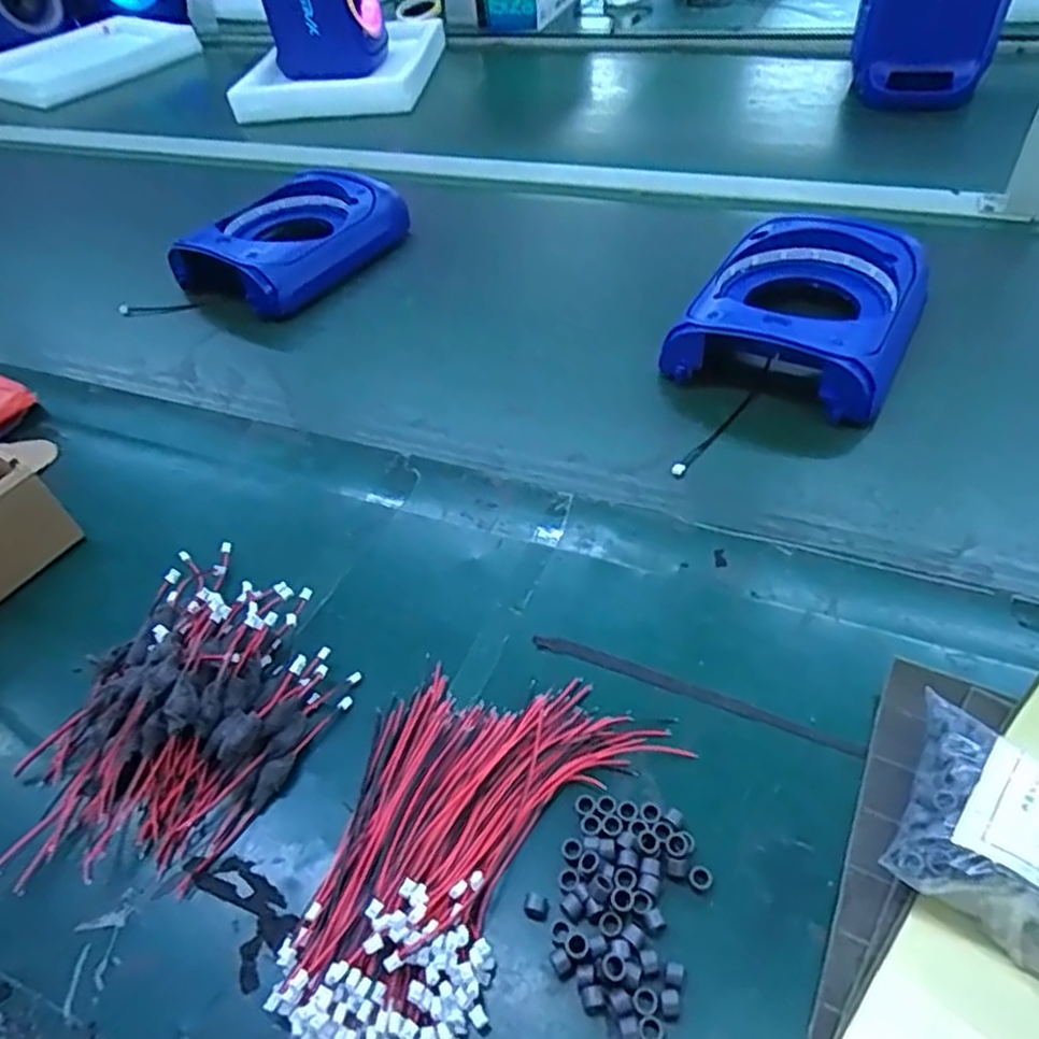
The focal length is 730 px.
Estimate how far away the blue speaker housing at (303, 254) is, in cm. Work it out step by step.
Opposite edges: (186, 293), (389, 185)
Real size ~ 25.7 cm
Size in pixels = sqrt((389 - 186)**2 + (293 - 185)**2) = 230 px
Depth = focal length * real size / size in pixels = 730 * 25.7 / 230 = 81.6 cm
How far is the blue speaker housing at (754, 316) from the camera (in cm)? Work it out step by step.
Opposite edges: (695, 296), (907, 350)
Real size ~ 18.1 cm
Size in pixels = sqrt((907 - 695)**2 + (350 - 296)**2) = 219 px
Depth = focal length * real size / size in pixels = 730 * 18.1 / 219 = 60.3 cm
